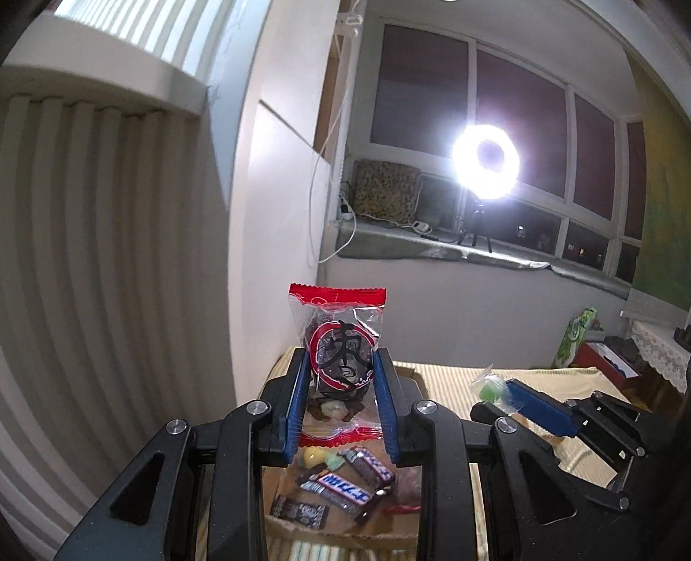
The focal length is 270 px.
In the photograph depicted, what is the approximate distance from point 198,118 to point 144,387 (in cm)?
31.2

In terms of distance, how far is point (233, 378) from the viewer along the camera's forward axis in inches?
9.83

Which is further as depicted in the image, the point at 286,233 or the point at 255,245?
the point at 286,233

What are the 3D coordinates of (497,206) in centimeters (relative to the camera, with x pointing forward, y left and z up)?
(147.9, -95.8, 46.7)

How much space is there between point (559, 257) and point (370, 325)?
2.096 meters

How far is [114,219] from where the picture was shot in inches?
7.57

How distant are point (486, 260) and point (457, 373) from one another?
51.1 cm

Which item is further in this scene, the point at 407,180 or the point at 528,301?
the point at 407,180

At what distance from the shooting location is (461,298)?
87.9cm

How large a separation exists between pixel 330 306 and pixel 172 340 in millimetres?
222

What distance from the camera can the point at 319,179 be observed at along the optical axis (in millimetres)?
643

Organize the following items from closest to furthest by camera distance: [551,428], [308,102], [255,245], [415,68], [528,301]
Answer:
[551,428] < [255,245] < [308,102] < [528,301] < [415,68]

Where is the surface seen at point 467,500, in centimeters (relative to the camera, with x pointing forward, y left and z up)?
(4.0, -2.7, -4.7)

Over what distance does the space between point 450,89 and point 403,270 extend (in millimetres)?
1320

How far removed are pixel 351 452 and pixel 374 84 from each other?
5.649 feet

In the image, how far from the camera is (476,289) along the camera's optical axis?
2.839 feet

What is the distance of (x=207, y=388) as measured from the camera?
260 millimetres

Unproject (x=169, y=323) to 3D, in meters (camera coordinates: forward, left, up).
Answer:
(0.242, 0.186, -0.045)

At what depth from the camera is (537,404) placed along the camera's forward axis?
11.5 centimetres

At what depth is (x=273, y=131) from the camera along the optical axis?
275mm

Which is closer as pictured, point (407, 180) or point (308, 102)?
point (308, 102)

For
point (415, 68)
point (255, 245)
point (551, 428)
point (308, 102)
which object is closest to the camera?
point (551, 428)

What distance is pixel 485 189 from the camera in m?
0.846
